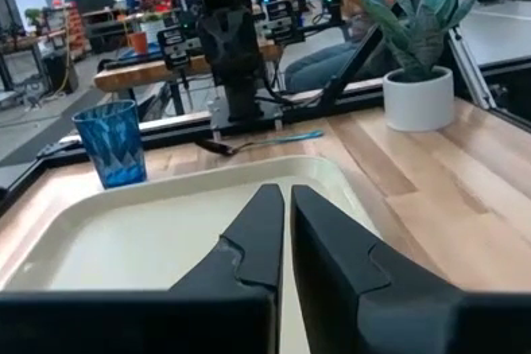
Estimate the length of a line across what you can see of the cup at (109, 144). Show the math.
Physical size ≈ 7.1 cm
Edges: (87, 150), (139, 138)
Apparent size = sqrt((139 - 87)^2 + (150 - 138)^2) = 53 px
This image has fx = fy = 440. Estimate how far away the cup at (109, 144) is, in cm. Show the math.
Depth = focal length * physical size / apparent size = 440 * 7.1 / 53 = 58.9 cm
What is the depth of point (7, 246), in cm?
52.3
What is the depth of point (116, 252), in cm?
46.8
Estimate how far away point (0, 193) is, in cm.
63.1
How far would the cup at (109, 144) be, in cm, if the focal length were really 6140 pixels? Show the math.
Depth = focal length * physical size / apparent size = 6140 * 7.1 / 53 = 822.5 cm
